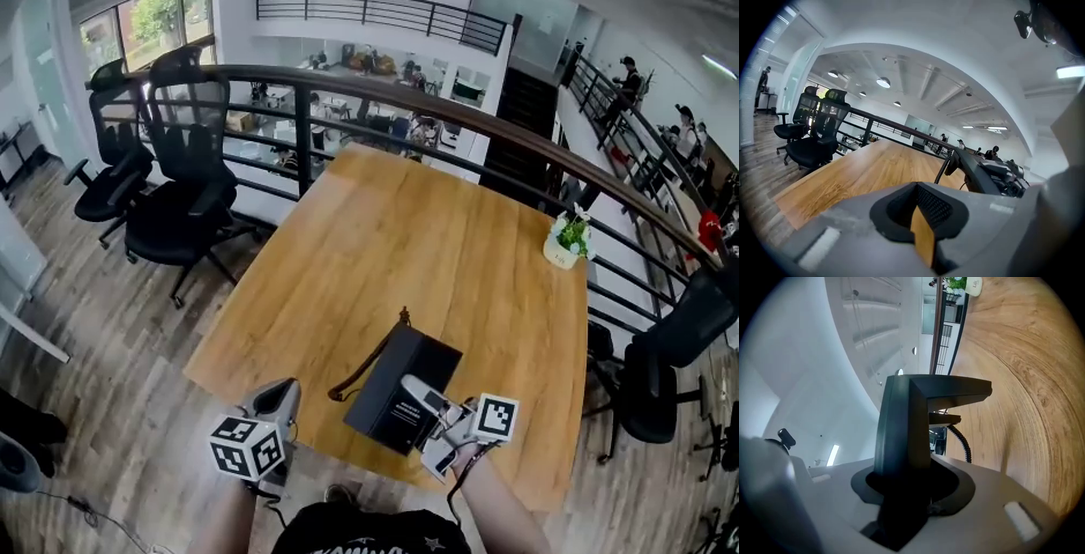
The distance separating the telephone @ (x=982, y=174) and the point at (x=949, y=181) is roughly 0.5 metres.
In the comparison between the telephone @ (x=982, y=174) and the point at (x=901, y=147), the closer to the camera is the telephone @ (x=982, y=174).
Depth-wise, the point at (x=924, y=105) exceeds the point at (x=962, y=85) by 3.1 metres.
The point at (x=867, y=74) sits 3.5 metres from the camera.
In camera coordinates, the point at (x=861, y=75) has a depth of 3.5 metres.
Relative to the camera, the point at (x=949, y=181) sits at a depth of 0.5 metres.
Along the camera's viewing axis, the point at (x=906, y=149) is 0.9 metres out.
